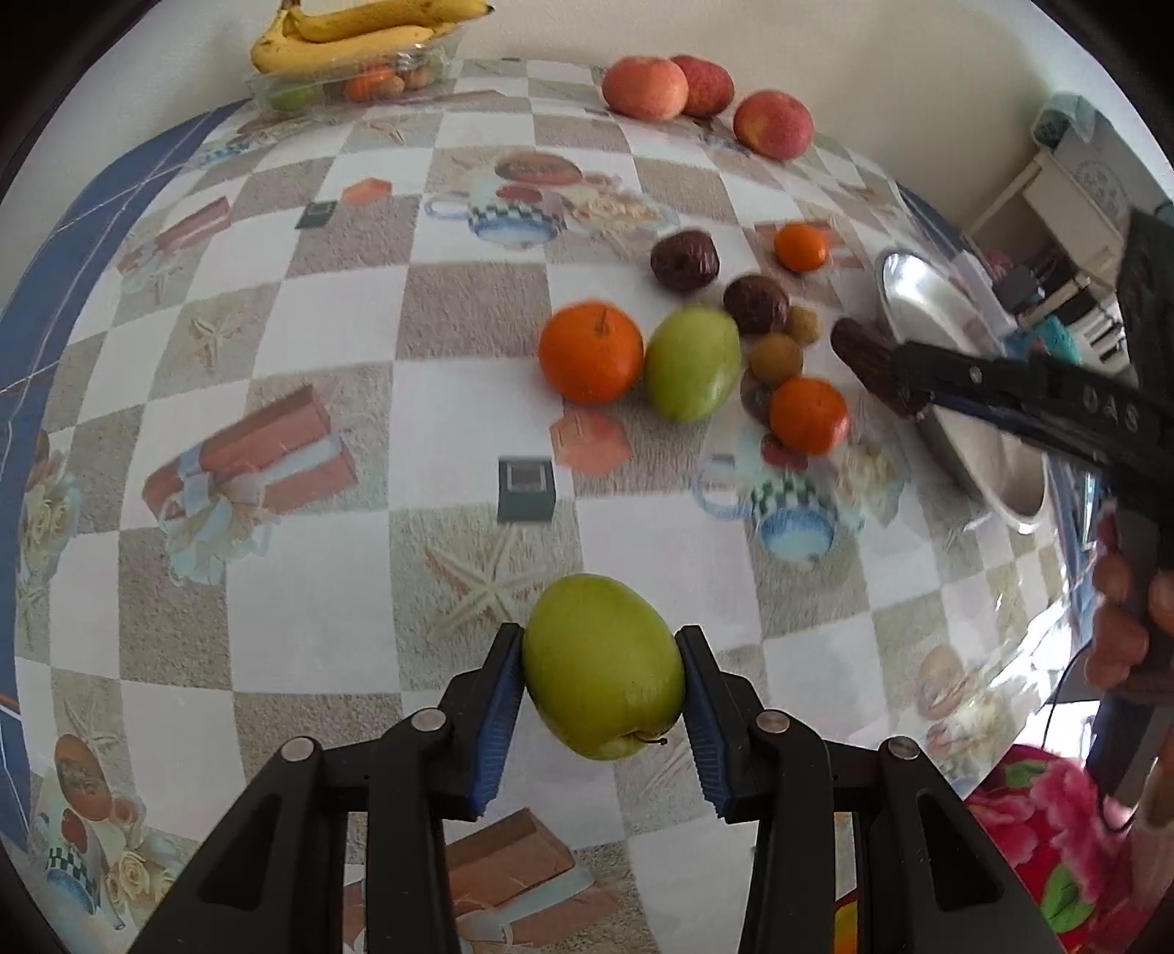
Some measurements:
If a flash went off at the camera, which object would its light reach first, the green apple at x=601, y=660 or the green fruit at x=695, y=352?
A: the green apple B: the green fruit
A
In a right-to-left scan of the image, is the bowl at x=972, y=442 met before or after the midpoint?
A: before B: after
A
